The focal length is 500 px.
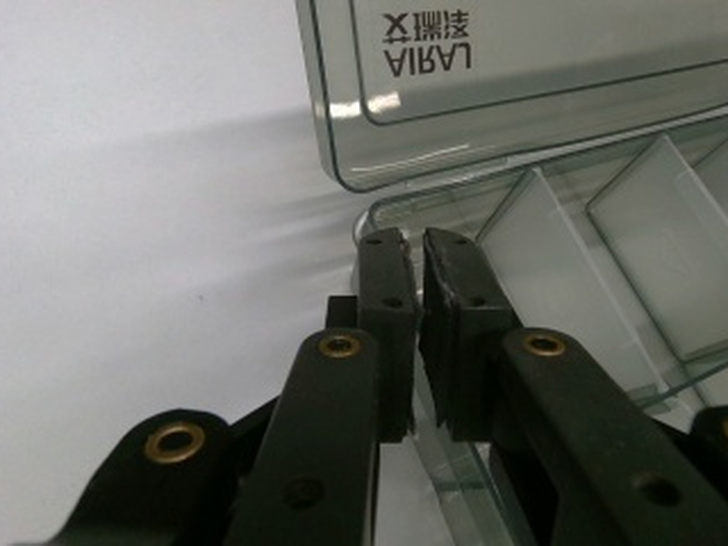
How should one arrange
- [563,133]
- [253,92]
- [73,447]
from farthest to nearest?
[253,92], [563,133], [73,447]

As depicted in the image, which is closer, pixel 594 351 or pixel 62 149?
pixel 594 351

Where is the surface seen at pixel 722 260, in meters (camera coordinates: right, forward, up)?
(0.101, 0.135, 0.004)

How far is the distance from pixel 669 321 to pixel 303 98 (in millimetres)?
146

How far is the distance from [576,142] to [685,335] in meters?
0.072

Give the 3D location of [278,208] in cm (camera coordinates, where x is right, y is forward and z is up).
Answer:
(-2.7, 15.8, 2.1)

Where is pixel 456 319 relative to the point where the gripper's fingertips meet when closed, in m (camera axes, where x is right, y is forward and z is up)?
(0.002, -0.031, -0.006)

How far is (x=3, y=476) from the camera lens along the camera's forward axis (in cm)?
11.6

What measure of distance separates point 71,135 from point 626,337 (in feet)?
0.554

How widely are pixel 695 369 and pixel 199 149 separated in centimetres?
17.5

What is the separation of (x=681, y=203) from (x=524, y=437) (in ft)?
0.362

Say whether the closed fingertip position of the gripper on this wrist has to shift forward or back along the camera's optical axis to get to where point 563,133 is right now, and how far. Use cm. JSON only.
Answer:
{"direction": "forward", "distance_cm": 3.1}

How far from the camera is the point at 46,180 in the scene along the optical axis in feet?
0.486

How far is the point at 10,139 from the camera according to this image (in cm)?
15.2

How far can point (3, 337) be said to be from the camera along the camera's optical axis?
0.129m

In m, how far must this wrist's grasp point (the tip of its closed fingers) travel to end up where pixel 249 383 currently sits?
0.057

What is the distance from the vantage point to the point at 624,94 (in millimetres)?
146

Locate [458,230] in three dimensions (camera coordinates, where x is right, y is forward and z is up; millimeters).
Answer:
(31, 161, 14)

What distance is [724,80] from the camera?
0.160 metres

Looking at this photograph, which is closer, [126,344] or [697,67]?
[126,344]

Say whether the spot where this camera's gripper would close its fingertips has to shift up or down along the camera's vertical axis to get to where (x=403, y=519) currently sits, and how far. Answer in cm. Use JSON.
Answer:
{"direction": "down", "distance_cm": 6.2}

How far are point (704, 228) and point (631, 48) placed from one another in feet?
0.185

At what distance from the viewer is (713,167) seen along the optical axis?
6.99 inches

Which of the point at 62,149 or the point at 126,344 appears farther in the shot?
the point at 62,149

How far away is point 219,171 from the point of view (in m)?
0.160

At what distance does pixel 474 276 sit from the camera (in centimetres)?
8.9

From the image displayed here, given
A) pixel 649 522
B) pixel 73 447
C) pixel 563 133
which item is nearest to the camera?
pixel 649 522
